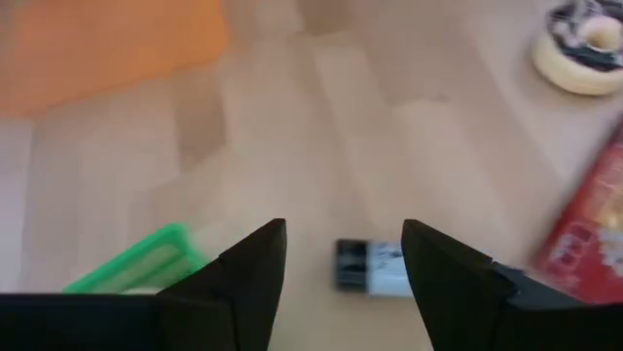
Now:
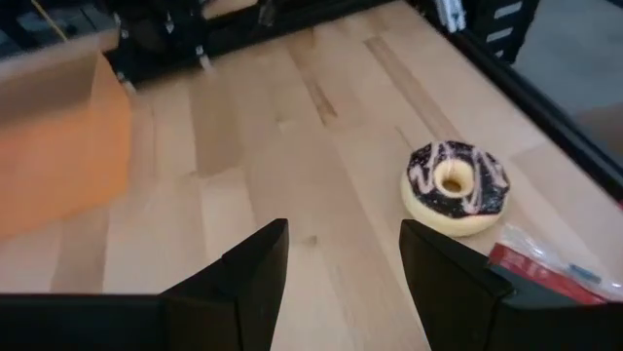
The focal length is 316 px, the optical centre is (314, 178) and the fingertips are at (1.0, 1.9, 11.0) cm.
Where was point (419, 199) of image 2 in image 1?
[564, 53]
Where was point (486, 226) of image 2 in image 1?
out of view
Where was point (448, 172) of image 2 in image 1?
[595, 28]
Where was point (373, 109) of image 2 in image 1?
out of view
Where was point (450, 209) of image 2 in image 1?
[599, 62]
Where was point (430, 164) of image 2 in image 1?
[576, 19]
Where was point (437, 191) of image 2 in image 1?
[586, 45]
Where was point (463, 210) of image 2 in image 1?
[615, 62]
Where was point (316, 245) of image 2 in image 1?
[443, 100]
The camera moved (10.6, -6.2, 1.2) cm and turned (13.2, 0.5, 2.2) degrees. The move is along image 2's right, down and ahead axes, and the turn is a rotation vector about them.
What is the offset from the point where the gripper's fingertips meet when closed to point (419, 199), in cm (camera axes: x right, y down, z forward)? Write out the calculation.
Match in image 1: (564, 53)
Lens distortion: small
Without the rotation = (564, 53) rotated by (-13.2, -0.5, -2.2) degrees = (541, 123)
Shift in x = 541 − 419 = 122 px
Pixels from centre = 541 − 314 = 227 px
Depth = (focal length × move right − pixels from centre × move ahead) / shift = (316 × 10.6 − 227 × 1.2) / 122 = (3349.6 − 272.4) / 122 = 3077.2 / 122 = 25.2 cm
Right of the camera = (x − centre x) × depth / focal length = (419 − 314) × 25.2 / 316 = 8.4 cm
Down from the camera = (y − centre y) × depth / focal length = (199 − 178) × 25.2 / 316 = 1.7 cm
From the fingertips = (right, down, depth) − fingertips = (8.4, 1.7, 25.2) − (1.0, 1.9, 11.0) = (7.4, -0.2, 14.2) cm
Between the fingers? no
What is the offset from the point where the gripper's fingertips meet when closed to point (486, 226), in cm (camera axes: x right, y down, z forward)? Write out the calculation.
Match in image 1: out of view, so can't triangulate
Depth by eye ≈ 23.8 cm
Right of the camera = (x − centre x) × depth / focal length = (486 − 314) × 23.8 / 316 = 13.0 cm
Down from the camera = (y − centre y) × depth / focal length = (226 − 178) × 23.8 / 316 = 3.6 cm
From the fingertips = (right, down, depth) − fingertips = (13.0, 3.6, 23.8) − (1.0, 1.9, 11.0) = (12.0, 1.7, 12.8) cm
Between the fingers? no
